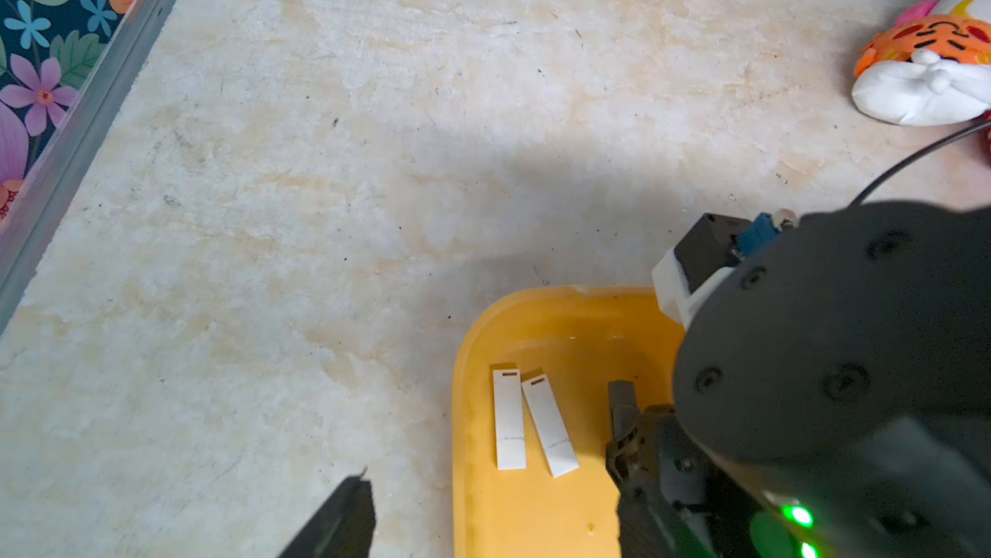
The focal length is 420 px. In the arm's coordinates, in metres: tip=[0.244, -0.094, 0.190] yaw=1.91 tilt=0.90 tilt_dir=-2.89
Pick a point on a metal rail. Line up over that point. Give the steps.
Metal rail: pixel (49, 190)
Spot straight below the gripper: (474, 474)
Gap right in the picture ≈ -0.329 m
Gap up in the picture ≈ 0.183 m
Picture right, in the arm's axes = (cos(yaw), sin(yaw)) = (cos(1.91), sin(1.91)) = (-0.333, 0.943)
Picture up, in the arm's axes = (-sin(yaw), cos(yaw)) = (-0.943, -0.333)
Move = gap right * picture right + gap up * picture up = -0.329 * (-0.333, 0.943) + 0.183 * (-0.943, -0.333) = (-0.063, -0.371) m
New position = tip + move = (0.244, -0.094) + (-0.063, -0.371) = (0.181, -0.465) m
Distance to move = sqrt((-0.063)^2 + (-0.371)^2) = 0.376 m
Lined up before the move (within 0.02 m)? 0.376 >= 0.02, so no
